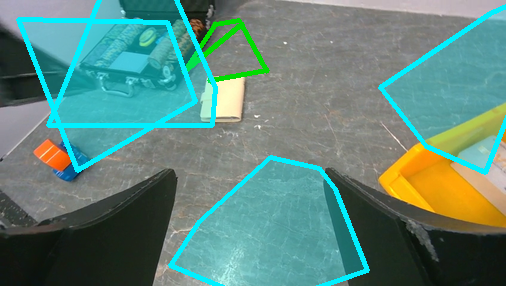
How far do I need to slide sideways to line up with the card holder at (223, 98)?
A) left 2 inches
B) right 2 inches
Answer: A)
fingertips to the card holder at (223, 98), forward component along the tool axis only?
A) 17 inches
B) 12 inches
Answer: B)
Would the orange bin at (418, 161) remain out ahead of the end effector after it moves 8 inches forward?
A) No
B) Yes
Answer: A)
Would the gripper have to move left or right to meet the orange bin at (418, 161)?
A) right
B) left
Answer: A)
